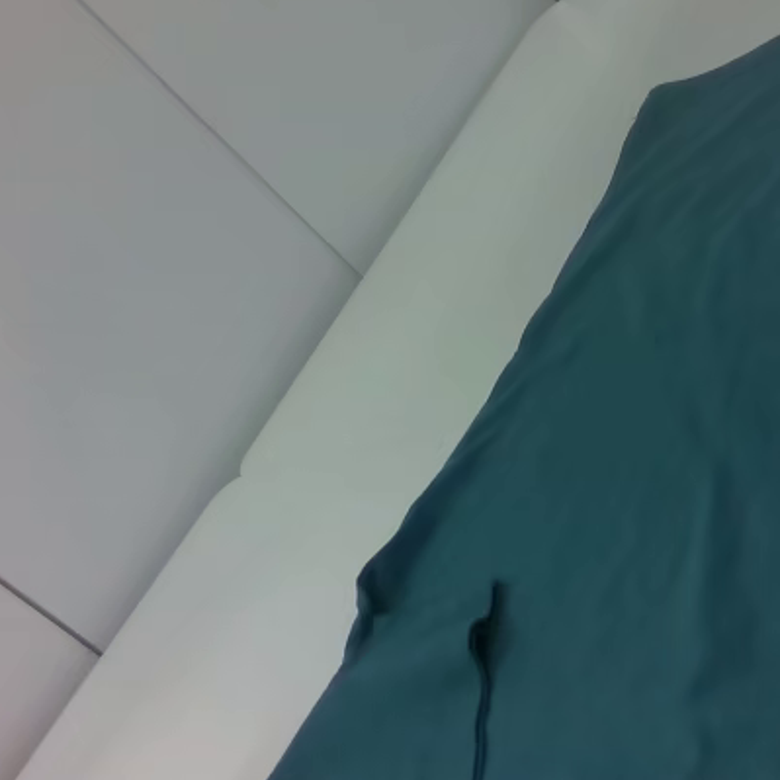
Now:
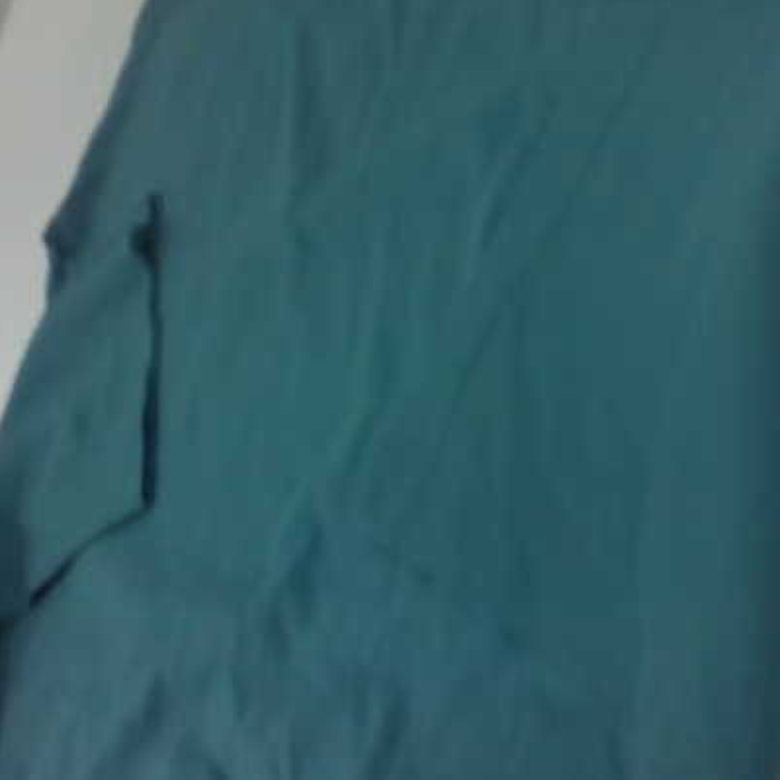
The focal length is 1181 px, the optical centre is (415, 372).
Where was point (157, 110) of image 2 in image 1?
[513, 482]
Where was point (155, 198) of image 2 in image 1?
[498, 586]
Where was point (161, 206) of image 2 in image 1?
[504, 597]
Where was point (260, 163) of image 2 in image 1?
[651, 611]
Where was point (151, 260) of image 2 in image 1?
[484, 663]
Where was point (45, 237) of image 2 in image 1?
[360, 582]
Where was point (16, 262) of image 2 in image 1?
[309, 579]
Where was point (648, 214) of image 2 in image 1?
out of view
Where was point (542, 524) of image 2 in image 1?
out of view
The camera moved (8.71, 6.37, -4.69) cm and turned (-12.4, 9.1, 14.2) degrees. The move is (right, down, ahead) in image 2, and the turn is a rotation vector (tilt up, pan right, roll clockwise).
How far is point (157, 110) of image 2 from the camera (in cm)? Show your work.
Match in image 1: (513, 482)
Lens distortion: small
Without the rotation = (513, 482) rotated by (12.4, -9.1, -14.2) degrees = (319, 223)
Disparity in x = 319 - 157 = 162 px
Pixels from centre = 319 - 415 = -96 px
Depth = (focal length × move right - pixels from centre × move ahead) / disparity = (1181 × 8.71 - (-96) × (-4.69)) / 162 = (10286.51 - 450.24) / 162 = 9836.27 / 162 = 60.7 cm
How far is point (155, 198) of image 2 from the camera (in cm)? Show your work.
Match in image 1: (498, 586)
Lens distortion: small
Without the rotation = (498, 586) rotated by (12.4, -9.1, -14.2) degrees = (329, 327)
Disparity in x = 329 - 155 = 174 px
Pixels from centre = 329 - 415 = -86 px
Depth = (focal length × move right - pixels from centre × move ahead) / disparity = (1181 × 8.71 - (-86) × (-4.69)) / 174 = (10286.51 - 403.34) / 174 = 9883.17 / 174 = 56.8 cm
